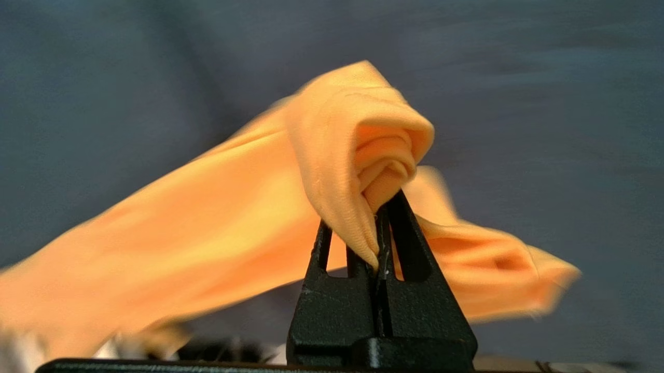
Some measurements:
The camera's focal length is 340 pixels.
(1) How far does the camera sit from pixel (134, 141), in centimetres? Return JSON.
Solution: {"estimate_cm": 28.2}
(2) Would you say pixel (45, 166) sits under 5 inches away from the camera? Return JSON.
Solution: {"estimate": false}
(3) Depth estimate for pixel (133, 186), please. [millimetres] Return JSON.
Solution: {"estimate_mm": 287}
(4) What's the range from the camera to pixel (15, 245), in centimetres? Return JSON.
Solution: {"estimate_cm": 33.9}
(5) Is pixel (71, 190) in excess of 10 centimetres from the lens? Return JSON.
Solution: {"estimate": true}
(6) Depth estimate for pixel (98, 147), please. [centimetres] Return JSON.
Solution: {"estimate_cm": 28.9}
